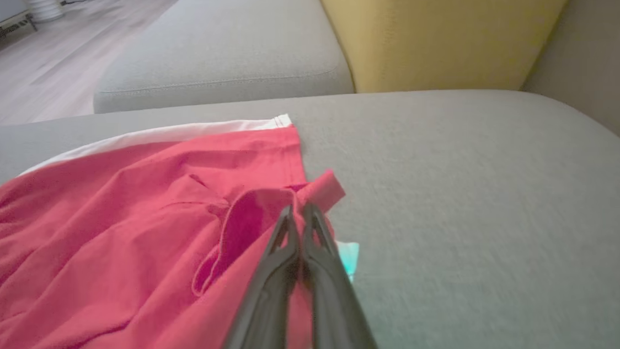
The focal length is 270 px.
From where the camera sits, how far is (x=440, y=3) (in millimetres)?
422

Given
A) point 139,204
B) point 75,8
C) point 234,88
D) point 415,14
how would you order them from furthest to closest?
point 75,8 → point 234,88 → point 415,14 → point 139,204

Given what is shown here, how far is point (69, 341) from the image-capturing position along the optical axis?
0.138m

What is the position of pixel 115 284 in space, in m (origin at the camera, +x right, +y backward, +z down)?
(-0.125, -0.162, 0.070)

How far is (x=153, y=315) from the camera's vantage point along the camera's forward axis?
0.144 meters

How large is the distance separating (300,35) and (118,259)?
0.625 metres

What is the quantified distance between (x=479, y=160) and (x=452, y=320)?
0.172 metres

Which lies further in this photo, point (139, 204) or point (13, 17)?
point (13, 17)

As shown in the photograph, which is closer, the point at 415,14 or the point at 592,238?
the point at 592,238

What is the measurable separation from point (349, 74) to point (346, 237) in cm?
48.5

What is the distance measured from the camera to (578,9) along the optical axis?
1.428 feet

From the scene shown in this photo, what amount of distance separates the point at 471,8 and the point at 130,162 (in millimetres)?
510

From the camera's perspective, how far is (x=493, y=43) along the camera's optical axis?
1.538 ft

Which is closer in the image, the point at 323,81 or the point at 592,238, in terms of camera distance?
the point at 592,238

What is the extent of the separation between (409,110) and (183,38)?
0.551 metres

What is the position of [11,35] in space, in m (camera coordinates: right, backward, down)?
(-2.599, -2.178, -1.221)

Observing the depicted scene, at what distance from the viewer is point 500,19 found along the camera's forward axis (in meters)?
0.442

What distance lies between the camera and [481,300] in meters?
0.181

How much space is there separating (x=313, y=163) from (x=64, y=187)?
8.83 inches

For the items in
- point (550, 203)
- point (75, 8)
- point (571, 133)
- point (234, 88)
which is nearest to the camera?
point (550, 203)

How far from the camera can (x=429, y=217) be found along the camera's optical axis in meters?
0.228

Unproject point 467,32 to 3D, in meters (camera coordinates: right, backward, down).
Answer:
(0.251, -0.451, -0.226)

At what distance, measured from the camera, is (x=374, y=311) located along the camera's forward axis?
176mm
